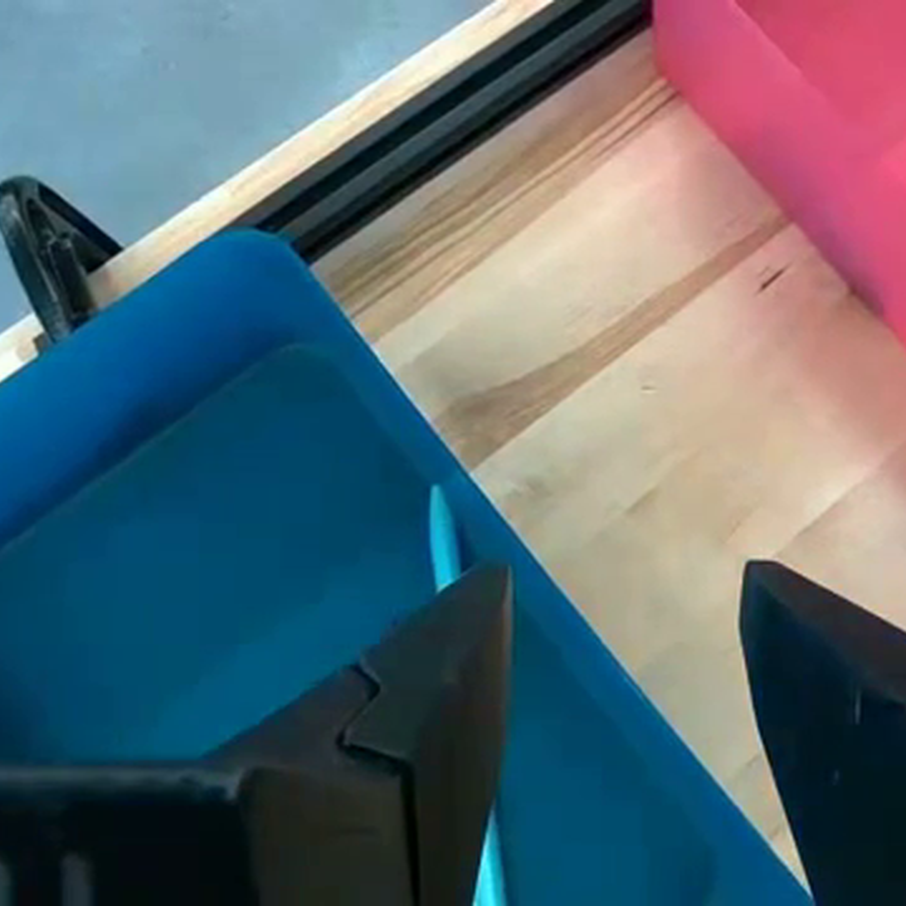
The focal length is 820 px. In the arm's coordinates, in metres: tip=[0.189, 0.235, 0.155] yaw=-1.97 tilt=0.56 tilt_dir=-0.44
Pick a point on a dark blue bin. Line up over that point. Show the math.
Dark blue bin: at (227, 348)
Spot straight below the gripper: (594, 618)
Error right in the picture ≈ -0.118 m
Error up in the picture ≈ 0.087 m
Picture right, in the arm's axes = (cos(yaw), sin(yaw)) = (cos(-1.97), sin(-1.97)) = (-0.389, -0.921)
Picture up, in the arm's axes = (-sin(yaw), cos(yaw)) = (0.921, -0.389)
Move = error right · picture right + error up · picture up = -0.118 · (-0.389, -0.921) + 0.087 · (0.921, -0.389) = (0.126, 0.075) m
New position = tip + move = (0.189, 0.235) + (0.126, 0.075) = (0.315, 0.310) m
Distance to move = √(0.126² + 0.075²) = 0.147 m
Lined up already (within 0.02 m)? 0.147 ≥ 0.02, so no
